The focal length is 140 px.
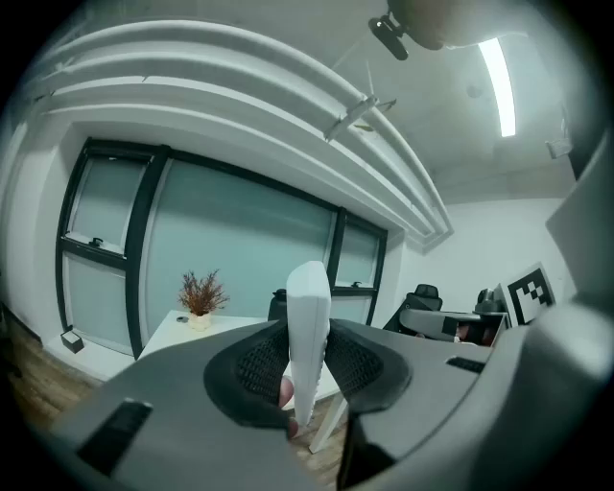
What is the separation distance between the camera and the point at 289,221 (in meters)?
1.300

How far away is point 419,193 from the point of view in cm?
127.7

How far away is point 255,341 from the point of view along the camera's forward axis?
7.2 cm

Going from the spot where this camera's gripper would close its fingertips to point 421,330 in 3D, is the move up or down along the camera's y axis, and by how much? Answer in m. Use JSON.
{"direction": "down", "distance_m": 0.047}

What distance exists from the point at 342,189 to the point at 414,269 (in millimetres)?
1850

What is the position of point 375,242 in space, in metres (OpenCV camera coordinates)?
(0.982, -0.066, 1.902)

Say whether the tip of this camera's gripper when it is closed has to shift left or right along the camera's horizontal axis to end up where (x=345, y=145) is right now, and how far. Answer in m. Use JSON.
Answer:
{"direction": "right", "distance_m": 0.275}

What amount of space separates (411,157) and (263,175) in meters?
1.149

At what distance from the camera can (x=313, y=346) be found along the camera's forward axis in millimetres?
91

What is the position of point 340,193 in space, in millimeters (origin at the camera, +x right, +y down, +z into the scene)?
(299, -462, 1180)

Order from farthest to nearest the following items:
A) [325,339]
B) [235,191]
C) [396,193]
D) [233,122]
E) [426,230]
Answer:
[426,230], [396,193], [235,191], [233,122], [325,339]

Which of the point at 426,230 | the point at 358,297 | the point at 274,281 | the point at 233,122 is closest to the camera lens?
the point at 233,122

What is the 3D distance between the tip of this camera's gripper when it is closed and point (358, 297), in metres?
1.870

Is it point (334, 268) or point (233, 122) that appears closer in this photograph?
point (233, 122)

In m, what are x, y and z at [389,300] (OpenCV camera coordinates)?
(1.095, 0.706, 1.674)

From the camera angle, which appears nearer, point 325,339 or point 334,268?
point 325,339

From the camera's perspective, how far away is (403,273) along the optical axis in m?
1.720

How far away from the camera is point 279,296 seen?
768 millimetres

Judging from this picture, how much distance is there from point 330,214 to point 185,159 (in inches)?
56.08

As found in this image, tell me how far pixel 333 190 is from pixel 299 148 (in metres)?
0.434

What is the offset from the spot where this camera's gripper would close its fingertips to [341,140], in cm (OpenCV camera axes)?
(23.4, -77.7, 72.6)

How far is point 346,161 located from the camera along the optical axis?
107.1cm

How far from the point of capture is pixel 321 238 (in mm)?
1475

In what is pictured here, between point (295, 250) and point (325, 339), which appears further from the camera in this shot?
point (295, 250)

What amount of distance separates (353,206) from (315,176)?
58.1cm

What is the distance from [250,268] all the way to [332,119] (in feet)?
3.933

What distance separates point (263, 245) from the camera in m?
1.188
